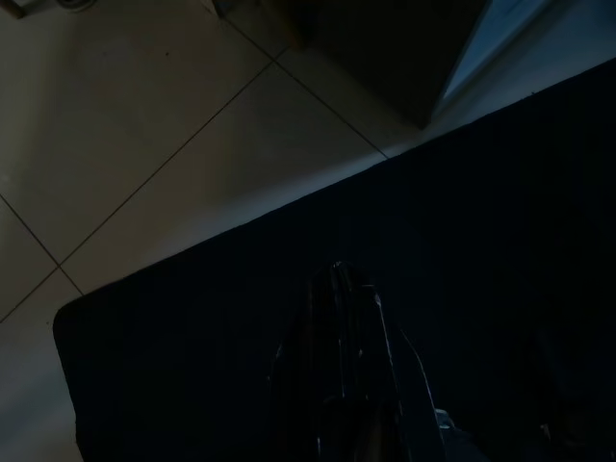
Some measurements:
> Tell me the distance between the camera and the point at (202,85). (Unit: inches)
Depth: 32.0 in.
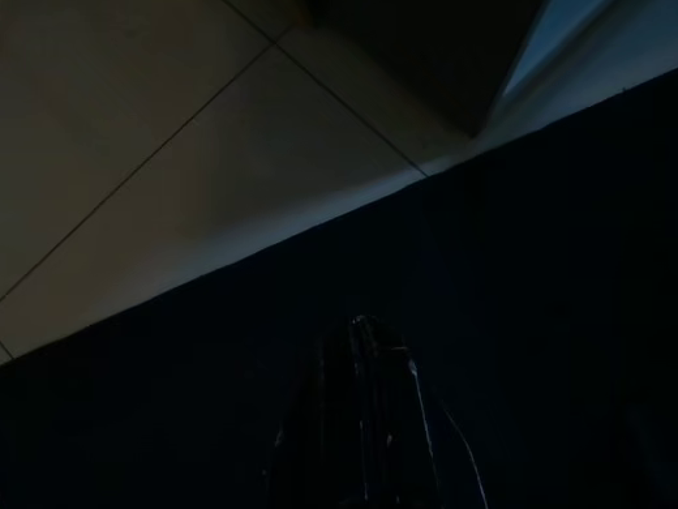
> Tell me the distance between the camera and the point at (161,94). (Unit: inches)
Depth: 32.1 in.
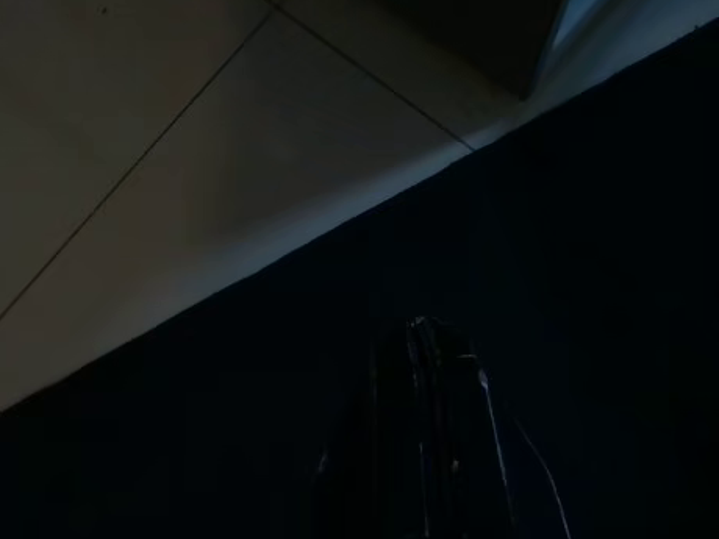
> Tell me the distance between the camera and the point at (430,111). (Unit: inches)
Depth: 29.8 in.
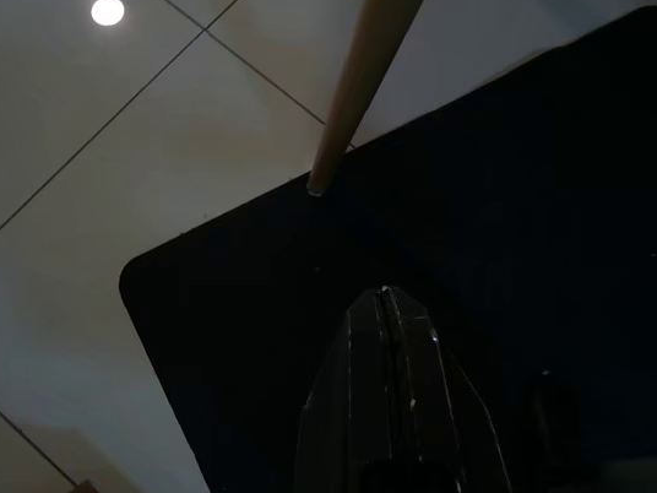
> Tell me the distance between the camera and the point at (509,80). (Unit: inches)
Depth: 31.5 in.
